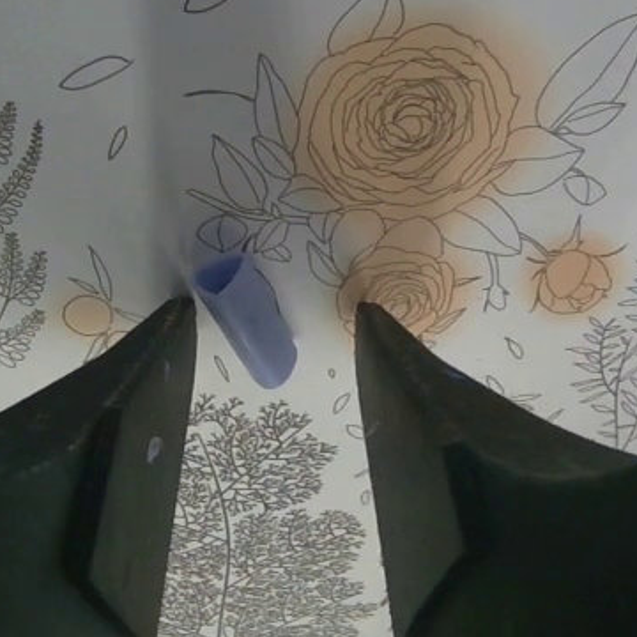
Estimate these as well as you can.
(1) Looking at the short blue-purple pen cap, how wide is it?
Solution: ~1.3 centimetres
